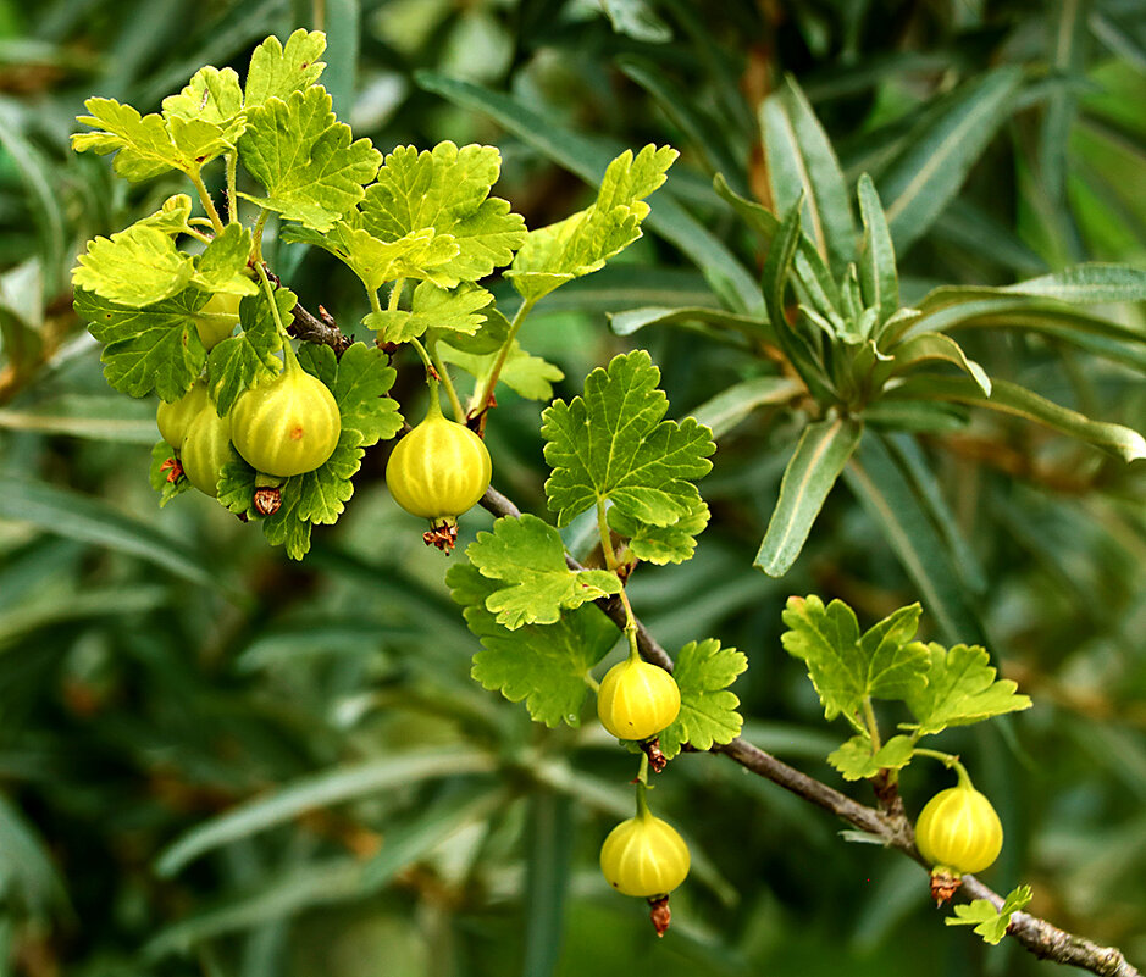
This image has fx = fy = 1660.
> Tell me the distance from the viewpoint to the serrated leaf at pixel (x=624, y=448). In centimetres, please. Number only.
24.0
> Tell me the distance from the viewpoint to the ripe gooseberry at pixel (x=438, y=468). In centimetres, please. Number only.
22.9
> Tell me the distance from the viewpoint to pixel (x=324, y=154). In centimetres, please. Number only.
22.9
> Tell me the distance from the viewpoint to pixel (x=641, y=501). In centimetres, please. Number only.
24.0
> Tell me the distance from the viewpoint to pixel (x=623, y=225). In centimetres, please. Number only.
23.2
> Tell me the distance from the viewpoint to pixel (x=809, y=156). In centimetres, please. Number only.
33.8
